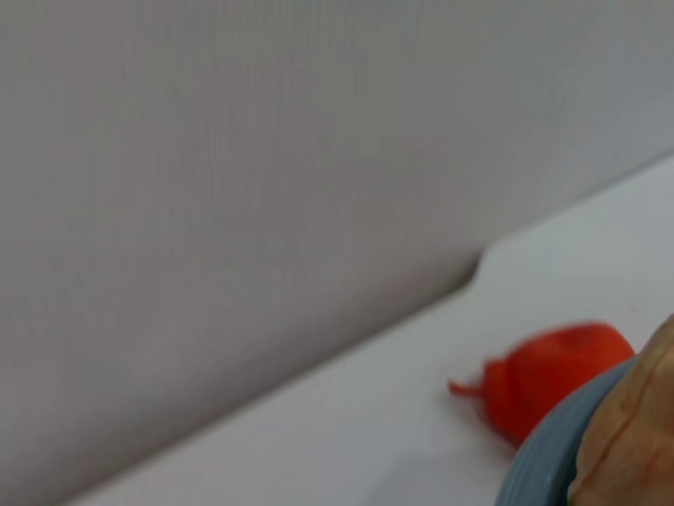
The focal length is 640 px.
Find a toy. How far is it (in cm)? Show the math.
Pixel: (548, 377)
Edge pixels: (481, 415), (599, 322)
Size in the image = √((599 − 481)² + (415 − 322)²) = 150 px
Actual size ≈ 8.2 cm
Distance from the camera = focal length × actual size ÷ size in the image = 640 × 8.2 ÷ 150 = 35.0 cm
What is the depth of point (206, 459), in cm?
34.4
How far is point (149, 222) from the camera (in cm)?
28.5
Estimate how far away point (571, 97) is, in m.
0.426
